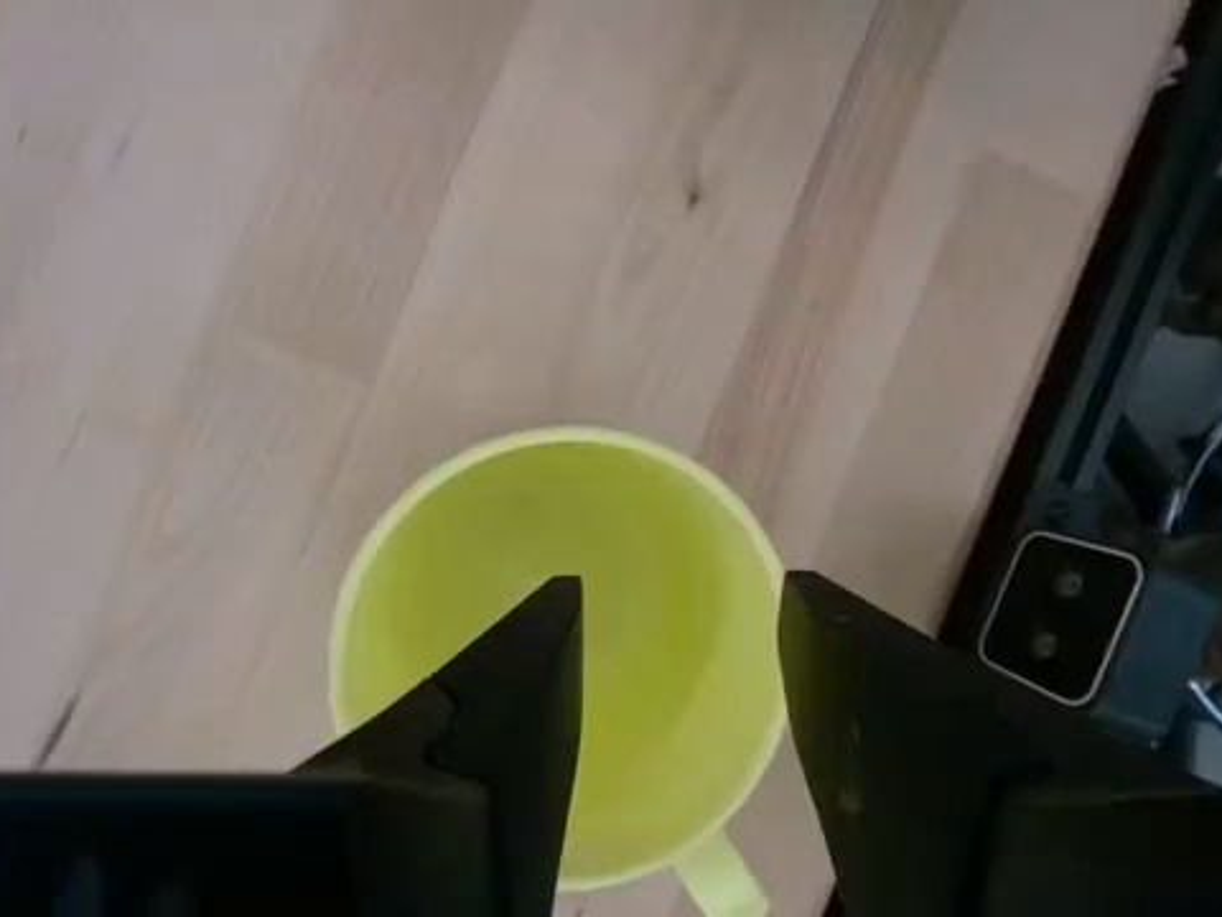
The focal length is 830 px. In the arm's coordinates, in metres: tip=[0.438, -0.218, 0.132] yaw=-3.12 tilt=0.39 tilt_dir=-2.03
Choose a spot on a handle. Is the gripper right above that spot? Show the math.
Handle: at (709, 877)
Where the gripper would land: (538, 533)
Offset right in the picture ≈ 0.026 m
Offset up in the picture ≈ -0.066 m
Picture right, in the arm's axes = (cos(yaw), sin(yaw)) = (cos(-3.12), sin(-3.12)) = (-1.000, -0.022)
Picture up, in the arm's axes = (-sin(yaw), cos(yaw)) = (0.022, -1.000)
Move = offset right × picture right + offset up × picture up = 0.026 × (-1.000, -0.022) + (-0.066) × (0.022, -1.000) = (-0.027, 0.065) m
Goal = tip + move = (0.438, -0.218) + (-0.027, 0.065) = (0.411, -0.153) m
Distance to move = √((-0.027)² + 0.065²) = 0.070 m
Lined up (within 0.02 m)? 0.070 ≥ 0.02, so no
